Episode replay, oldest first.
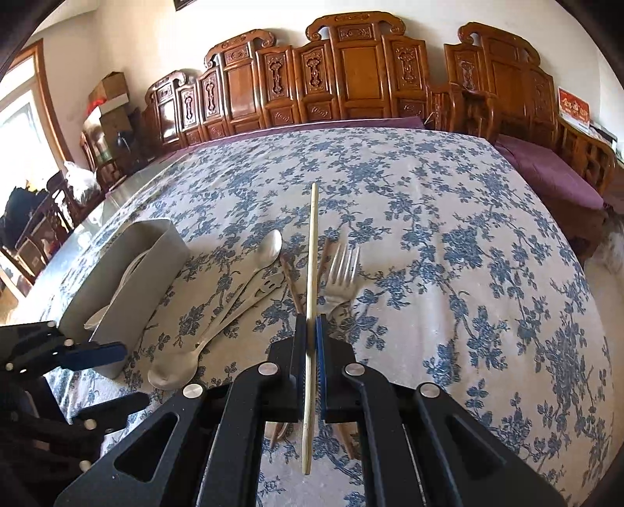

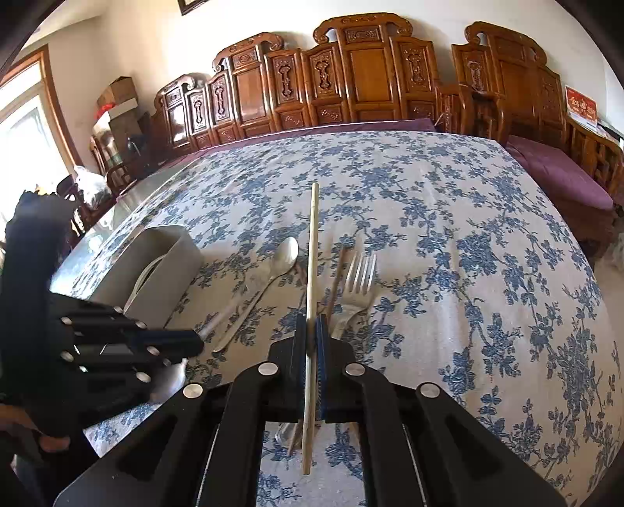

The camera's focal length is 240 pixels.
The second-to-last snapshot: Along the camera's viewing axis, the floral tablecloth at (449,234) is 23.8 cm out.
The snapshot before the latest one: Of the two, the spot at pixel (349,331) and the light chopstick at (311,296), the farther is the spot at pixel (349,331).
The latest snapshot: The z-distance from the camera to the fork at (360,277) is 22.7 cm.
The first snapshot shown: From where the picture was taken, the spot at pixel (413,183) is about 32.2 cm away.
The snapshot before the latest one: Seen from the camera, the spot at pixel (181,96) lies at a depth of 122.9 cm.
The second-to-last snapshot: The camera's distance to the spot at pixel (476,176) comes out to 32.0 cm.
